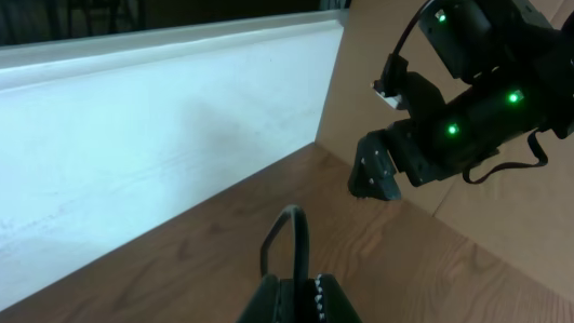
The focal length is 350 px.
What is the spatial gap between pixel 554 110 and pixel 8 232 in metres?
0.636

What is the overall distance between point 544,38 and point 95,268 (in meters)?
0.704

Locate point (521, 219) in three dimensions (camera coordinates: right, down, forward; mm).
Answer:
(533, 132, 770)

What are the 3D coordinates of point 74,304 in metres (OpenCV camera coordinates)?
(-0.345, 0.231, 0.571)

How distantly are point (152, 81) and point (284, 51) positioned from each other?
311 millimetres

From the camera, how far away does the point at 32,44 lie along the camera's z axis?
1.453ft

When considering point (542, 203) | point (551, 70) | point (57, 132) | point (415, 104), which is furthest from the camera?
point (542, 203)

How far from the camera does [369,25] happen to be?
0.824 meters

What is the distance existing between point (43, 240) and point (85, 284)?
0.371 feet

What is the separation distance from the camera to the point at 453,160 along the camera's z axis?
1.003 ft

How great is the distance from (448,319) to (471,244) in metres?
0.259

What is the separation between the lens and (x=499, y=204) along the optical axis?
0.789 metres

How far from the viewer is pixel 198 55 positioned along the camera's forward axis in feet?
1.918

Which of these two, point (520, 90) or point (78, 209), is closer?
point (520, 90)

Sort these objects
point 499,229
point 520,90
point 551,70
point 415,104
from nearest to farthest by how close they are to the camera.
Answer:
point 551,70 → point 520,90 → point 415,104 → point 499,229

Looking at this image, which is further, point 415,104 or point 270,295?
point 415,104

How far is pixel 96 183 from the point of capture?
56.0 cm

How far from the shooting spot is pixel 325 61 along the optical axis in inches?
35.02

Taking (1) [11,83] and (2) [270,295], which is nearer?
(2) [270,295]

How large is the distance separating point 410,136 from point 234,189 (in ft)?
1.934

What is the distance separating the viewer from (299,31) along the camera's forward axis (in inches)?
29.80

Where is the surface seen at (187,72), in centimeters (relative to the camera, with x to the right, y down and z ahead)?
(-16.3, -14.5, 58.6)

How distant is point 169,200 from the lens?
0.713 metres
